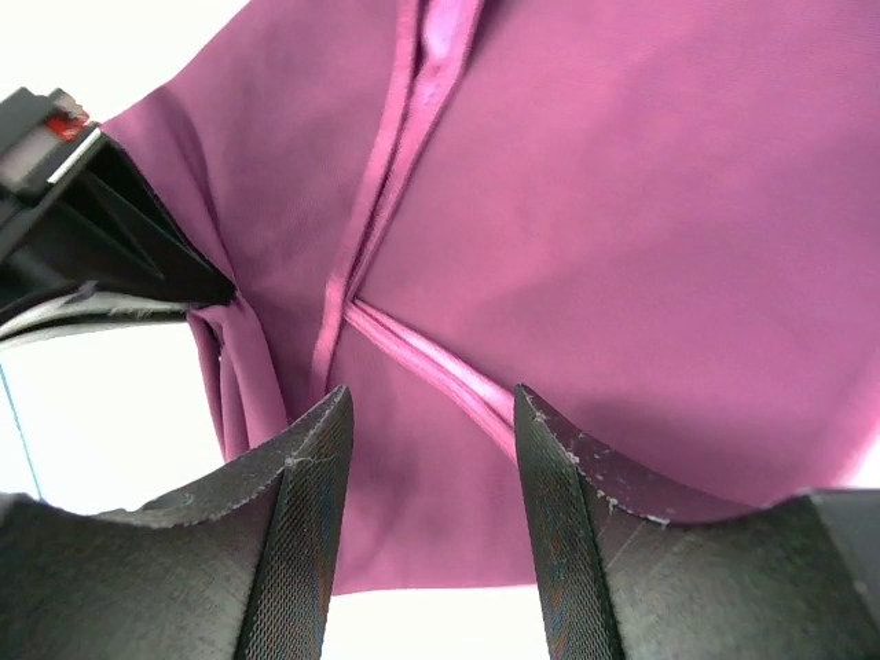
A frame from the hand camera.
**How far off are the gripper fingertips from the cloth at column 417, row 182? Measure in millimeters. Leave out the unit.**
90

